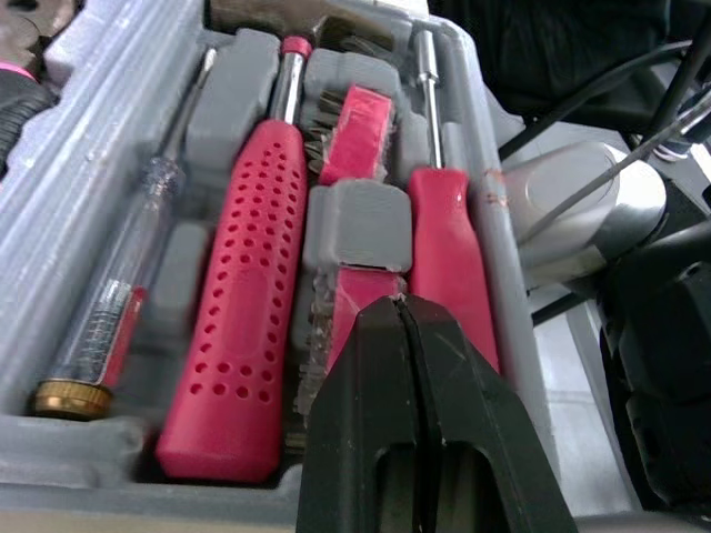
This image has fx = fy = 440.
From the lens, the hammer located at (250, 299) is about 96 mm away.
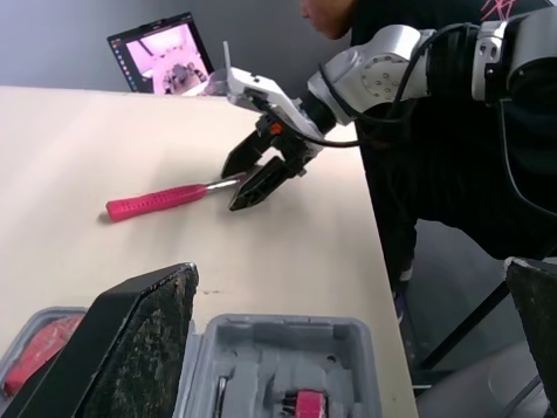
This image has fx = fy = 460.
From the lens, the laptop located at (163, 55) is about 1077 mm away.
